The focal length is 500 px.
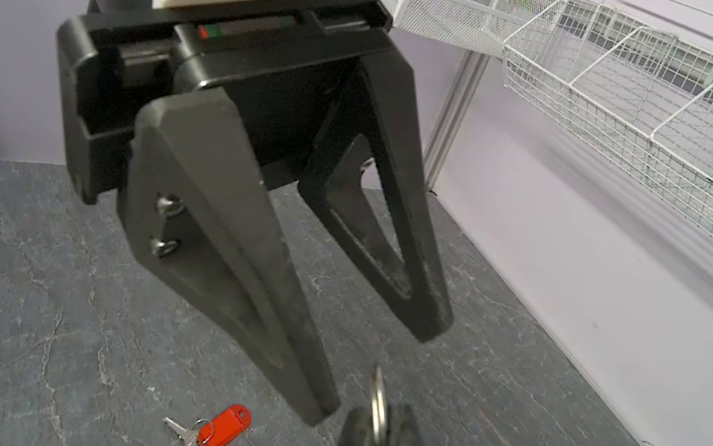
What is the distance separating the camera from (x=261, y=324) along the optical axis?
0.145m

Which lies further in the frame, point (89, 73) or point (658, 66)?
point (658, 66)

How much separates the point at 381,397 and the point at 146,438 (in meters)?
0.378

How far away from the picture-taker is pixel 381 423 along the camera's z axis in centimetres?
9.3

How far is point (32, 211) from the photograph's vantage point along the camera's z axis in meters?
0.558

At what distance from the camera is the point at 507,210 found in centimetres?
81.1

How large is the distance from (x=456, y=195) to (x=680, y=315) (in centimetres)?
40.0

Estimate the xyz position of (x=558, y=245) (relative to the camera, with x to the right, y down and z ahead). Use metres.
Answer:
(0.296, 0.027, 0.731)

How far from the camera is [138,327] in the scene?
0.492m

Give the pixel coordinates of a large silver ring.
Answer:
(378,391)

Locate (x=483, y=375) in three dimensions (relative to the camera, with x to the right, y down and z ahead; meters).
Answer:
(0.148, 0.159, 0.600)

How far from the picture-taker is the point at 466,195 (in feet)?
2.909

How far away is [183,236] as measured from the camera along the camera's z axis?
0.153m

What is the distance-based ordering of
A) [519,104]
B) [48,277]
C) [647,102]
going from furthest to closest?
[519,104] > [647,102] > [48,277]

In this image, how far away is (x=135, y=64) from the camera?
125 millimetres

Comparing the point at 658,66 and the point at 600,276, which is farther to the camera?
the point at 600,276

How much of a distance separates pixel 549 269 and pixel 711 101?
0.302 meters

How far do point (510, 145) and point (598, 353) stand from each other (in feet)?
1.036
